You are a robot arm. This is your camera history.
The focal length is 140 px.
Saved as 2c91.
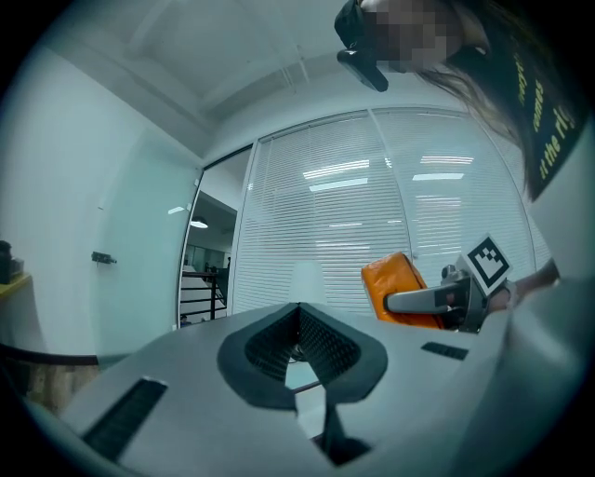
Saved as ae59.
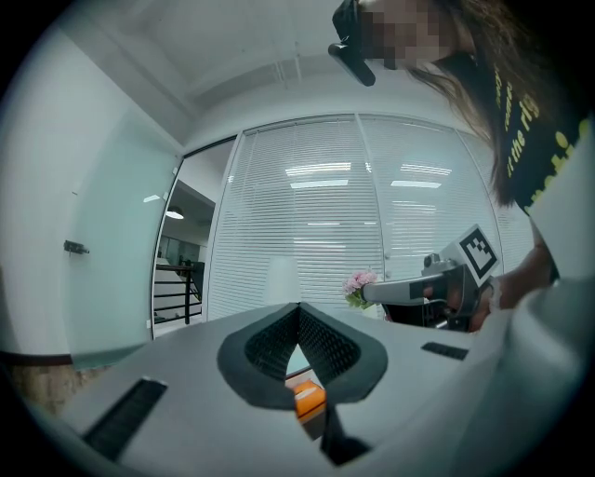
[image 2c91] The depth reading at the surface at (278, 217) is 37.5 inches.
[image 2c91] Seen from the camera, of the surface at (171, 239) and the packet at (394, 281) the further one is the surface at (171, 239).
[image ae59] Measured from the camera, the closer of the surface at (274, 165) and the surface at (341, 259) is the surface at (341, 259).
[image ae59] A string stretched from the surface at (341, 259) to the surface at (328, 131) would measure 41.9 inches.
